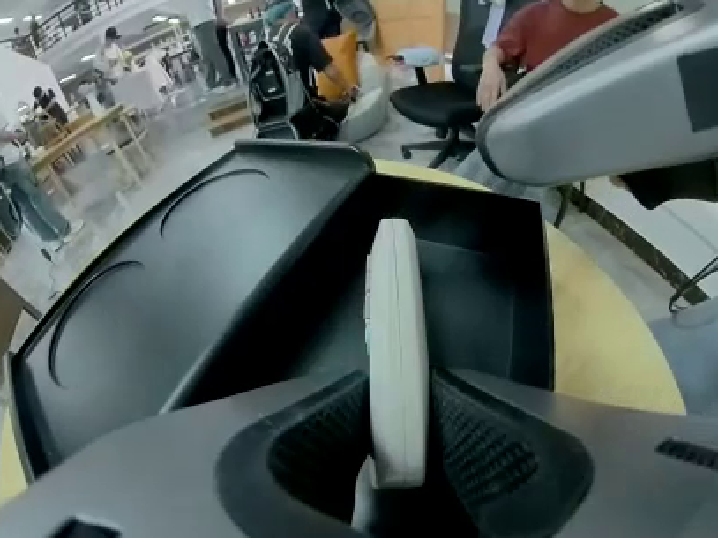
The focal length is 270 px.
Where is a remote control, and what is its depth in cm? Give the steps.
Pixel: (394, 339)
Edge pixels: (370, 355), (428, 351)
Span in pixels = √((428 - 370)² + (355 - 351)²) = 58 px
True span ≈ 2.1 cm
Depth = focal length · true span / span in pixels = 270 · 2.1 / 58 = 9.8 cm
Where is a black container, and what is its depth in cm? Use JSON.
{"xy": [187, 306], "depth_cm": 12.4}
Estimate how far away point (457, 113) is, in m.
1.246
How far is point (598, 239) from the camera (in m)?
1.100
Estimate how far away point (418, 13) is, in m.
1.921
